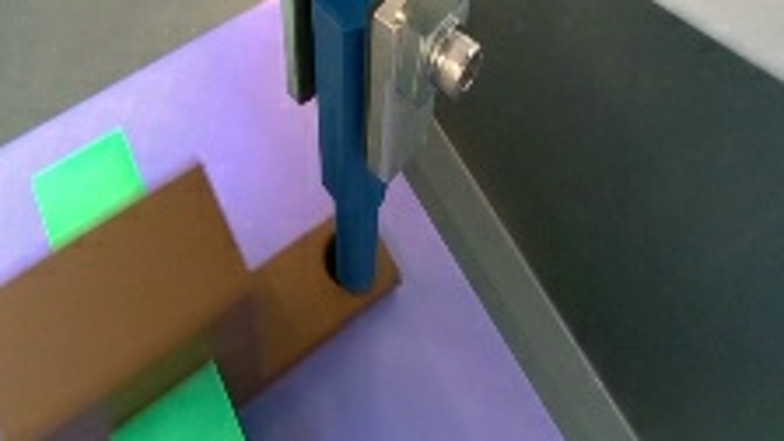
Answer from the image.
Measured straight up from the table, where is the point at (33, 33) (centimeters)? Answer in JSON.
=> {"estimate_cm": 0.0}
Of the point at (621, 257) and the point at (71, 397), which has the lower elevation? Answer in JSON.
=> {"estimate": "point at (621, 257)"}
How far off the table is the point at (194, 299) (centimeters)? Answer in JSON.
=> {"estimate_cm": 13.0}
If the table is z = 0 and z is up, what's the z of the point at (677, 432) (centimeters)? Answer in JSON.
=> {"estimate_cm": 1.8}
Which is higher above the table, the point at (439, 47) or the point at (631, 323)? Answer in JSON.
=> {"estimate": "point at (439, 47)"}
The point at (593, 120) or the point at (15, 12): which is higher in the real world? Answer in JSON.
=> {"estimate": "point at (593, 120)"}
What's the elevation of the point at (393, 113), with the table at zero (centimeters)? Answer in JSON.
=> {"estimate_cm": 15.2}
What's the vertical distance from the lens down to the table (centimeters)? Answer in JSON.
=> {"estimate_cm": 25.1}
